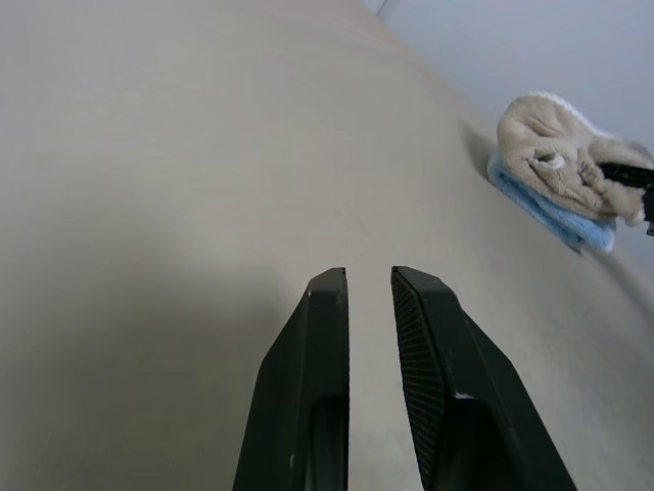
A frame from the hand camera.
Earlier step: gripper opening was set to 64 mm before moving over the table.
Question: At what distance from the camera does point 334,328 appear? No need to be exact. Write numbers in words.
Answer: seven centimetres

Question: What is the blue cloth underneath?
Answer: A beige folded towel

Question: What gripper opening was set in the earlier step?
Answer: 64 mm

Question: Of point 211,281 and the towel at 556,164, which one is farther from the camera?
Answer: the towel at 556,164

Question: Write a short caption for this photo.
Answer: A robot gripper hovers over a pale table while folded towels sit near the far edge.

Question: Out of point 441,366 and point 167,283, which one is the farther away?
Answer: point 167,283

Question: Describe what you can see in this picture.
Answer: Two dark gripper fingers point out over a plain, light-coloured surface, with a beige and a blue towel stacked at the upper right and a black object touching them at the edge of the view.

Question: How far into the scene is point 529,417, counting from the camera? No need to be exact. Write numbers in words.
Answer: six centimetres

